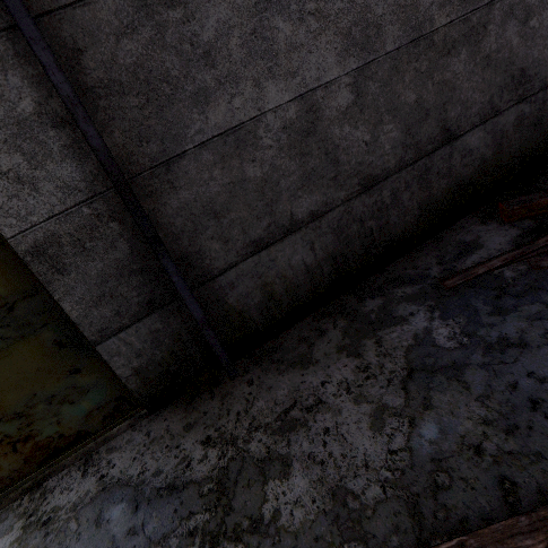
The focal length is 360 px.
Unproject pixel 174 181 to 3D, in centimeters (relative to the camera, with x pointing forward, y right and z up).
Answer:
(340, -97, 90)

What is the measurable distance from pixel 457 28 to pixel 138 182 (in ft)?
13.0

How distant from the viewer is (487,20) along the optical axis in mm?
4257

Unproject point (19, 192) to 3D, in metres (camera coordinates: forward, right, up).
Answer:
(2.88, -2.14, 0.69)

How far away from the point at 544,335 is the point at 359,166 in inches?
96.3

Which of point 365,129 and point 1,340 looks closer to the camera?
point 1,340

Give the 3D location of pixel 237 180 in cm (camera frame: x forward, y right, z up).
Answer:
(367, -38, 97)

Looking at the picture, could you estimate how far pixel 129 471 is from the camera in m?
3.76

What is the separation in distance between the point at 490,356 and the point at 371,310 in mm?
1325

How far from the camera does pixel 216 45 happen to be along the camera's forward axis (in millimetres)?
3114

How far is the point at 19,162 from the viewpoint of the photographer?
280cm

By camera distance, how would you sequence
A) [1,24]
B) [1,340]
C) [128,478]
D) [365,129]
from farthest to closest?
[365,129]
[128,478]
[1,340]
[1,24]

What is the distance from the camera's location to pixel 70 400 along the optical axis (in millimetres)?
4005

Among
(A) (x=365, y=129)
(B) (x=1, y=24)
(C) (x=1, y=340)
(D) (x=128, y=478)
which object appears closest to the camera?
(B) (x=1, y=24)

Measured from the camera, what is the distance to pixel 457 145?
4770 mm

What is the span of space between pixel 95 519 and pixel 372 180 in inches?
181

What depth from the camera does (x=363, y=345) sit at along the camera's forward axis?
4083 millimetres

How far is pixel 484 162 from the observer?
5.10m

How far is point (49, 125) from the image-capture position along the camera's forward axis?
9.18 ft

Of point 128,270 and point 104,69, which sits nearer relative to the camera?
point 104,69

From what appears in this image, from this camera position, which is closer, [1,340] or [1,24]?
[1,24]

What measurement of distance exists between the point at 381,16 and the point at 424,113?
122 centimetres

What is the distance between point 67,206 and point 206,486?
2.82 metres
